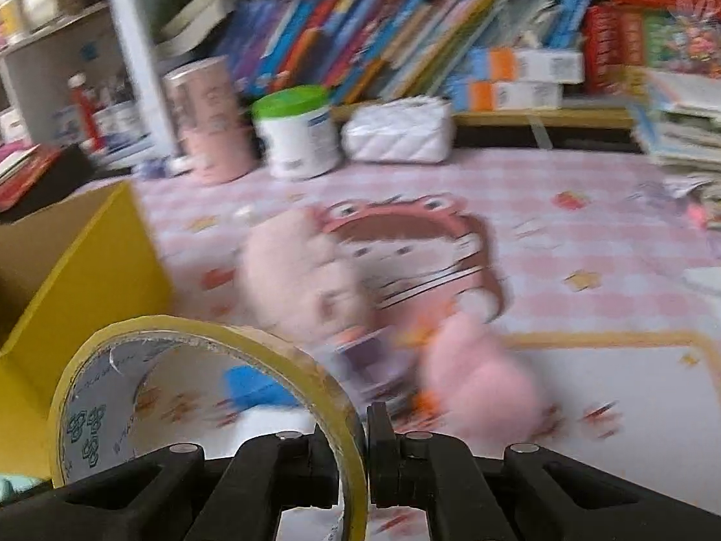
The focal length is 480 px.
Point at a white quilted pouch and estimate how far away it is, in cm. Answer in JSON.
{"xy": [414, 129], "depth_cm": 53.9}
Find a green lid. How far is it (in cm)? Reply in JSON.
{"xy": [309, 97], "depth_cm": 54.7}
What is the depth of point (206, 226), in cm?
53.6
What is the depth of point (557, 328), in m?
0.32
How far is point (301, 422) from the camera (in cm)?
26.6
